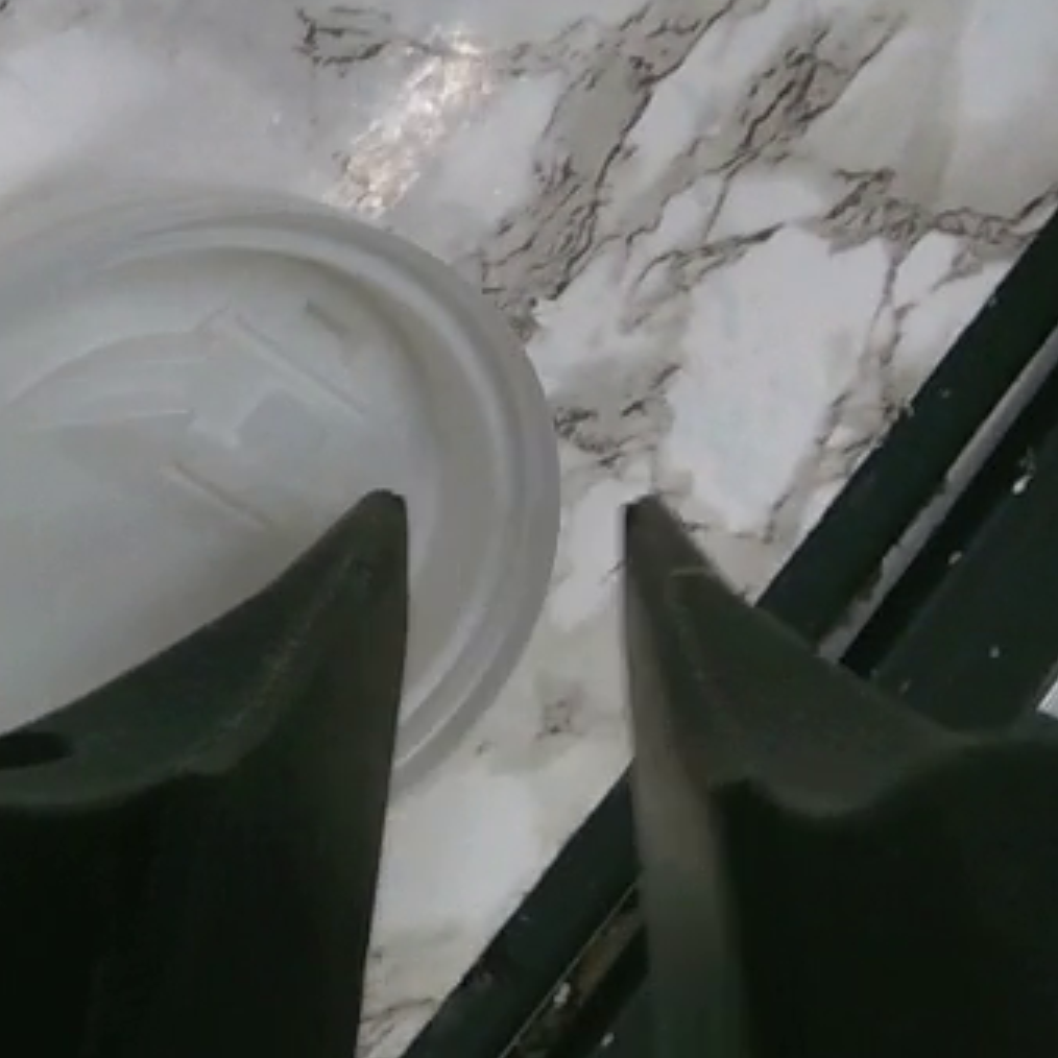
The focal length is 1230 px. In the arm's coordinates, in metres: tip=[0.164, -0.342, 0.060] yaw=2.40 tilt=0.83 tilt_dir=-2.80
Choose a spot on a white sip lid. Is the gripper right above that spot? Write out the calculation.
White sip lid: pixel (89, 433)
Where the gripper would land: (392, 451)
Offset right in the image ≈ -0.043 m
Offset up in the image ≈ 0.007 m
Image right, in the arm's axes = (cos(yaw), sin(yaw)) = (cos(2.40), sin(2.40)) = (-0.737, 0.675)
Image up, in the arm's axes = (-sin(yaw), cos(yaw)) = (-0.675, -0.737)
Move = offset right * image right + offset up * image up = -0.043 * (-0.737, 0.675) + 0.007 * (-0.675, -0.737) = (0.027, -0.034) m
Target = tip + move = (0.164, -0.342) + (0.027, -0.034) = (0.191, -0.376) m
Length of the move = sqrt(0.027^2 + (-0.034)^2) = 0.043 m
Lined up (within 0.02 m)? 0.043 >= 0.02, so no
